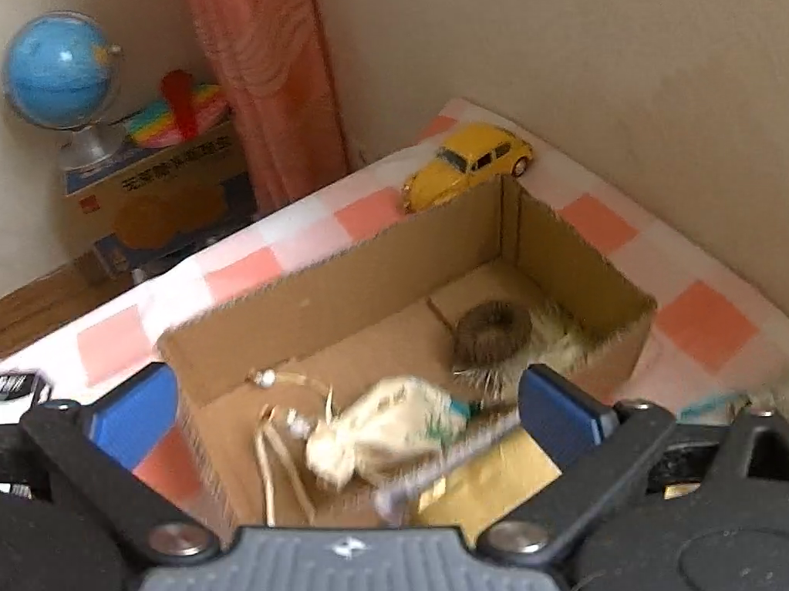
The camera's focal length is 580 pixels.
Question: Not the length, the width: how wide is the brown scrunchie?
Answer: 0.046 m

Question: What depth would a depth sensor at the camera report for the brown scrunchie?
Answer: 0.320 m

Question: From the cardboard box at (374, 313), how far is the brown scrunchie at (493, 330)?
Answer: 0.075 m

